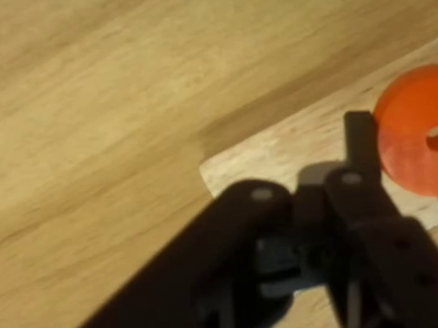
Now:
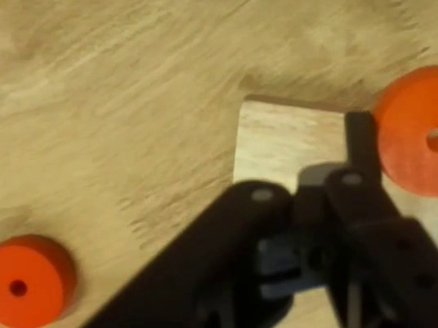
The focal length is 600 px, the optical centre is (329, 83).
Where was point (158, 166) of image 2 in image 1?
out of view
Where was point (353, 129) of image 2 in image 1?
on the gripper
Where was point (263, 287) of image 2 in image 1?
on the gripper
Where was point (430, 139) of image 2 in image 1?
moved
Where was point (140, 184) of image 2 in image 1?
out of view
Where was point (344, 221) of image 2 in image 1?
on the gripper
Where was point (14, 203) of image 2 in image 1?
out of view
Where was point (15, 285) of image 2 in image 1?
out of view
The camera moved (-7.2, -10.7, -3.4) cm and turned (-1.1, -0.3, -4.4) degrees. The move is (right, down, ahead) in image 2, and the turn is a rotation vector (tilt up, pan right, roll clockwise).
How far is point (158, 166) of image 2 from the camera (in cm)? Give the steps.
Same point in image 1: out of view, so can't triangulate
Depth by eye ≈ 23.2 cm
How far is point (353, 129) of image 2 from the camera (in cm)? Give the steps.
Same point in image 1: it moves with the camera, so can't triangulate
Depth by eye ≈ 15.5 cm
